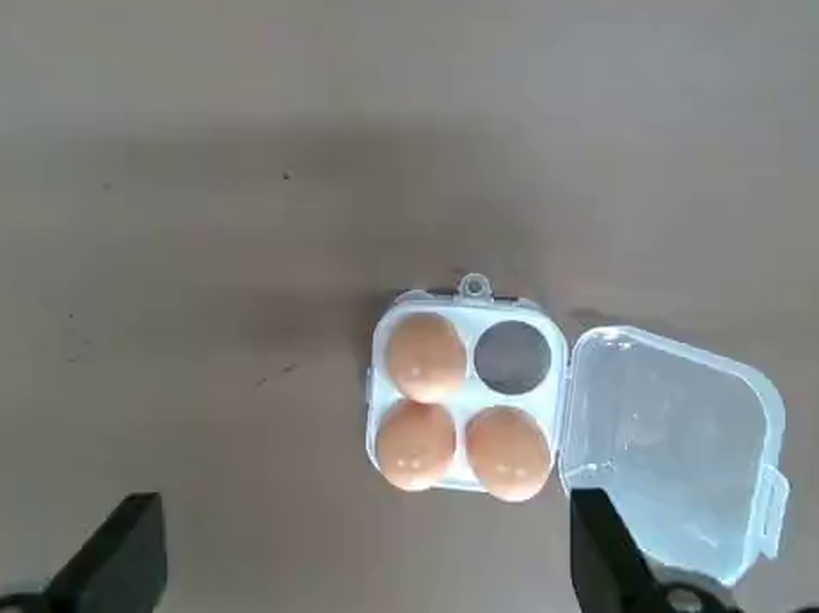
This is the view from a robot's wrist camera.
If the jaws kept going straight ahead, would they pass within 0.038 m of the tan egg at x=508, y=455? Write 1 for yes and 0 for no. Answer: 0
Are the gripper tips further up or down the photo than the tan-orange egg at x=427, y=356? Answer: down
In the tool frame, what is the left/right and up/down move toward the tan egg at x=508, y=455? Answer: right 0.058 m, down 0.071 m
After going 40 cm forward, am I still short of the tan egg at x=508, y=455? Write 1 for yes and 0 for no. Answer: 0
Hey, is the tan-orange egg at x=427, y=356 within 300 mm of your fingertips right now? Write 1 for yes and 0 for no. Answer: 1
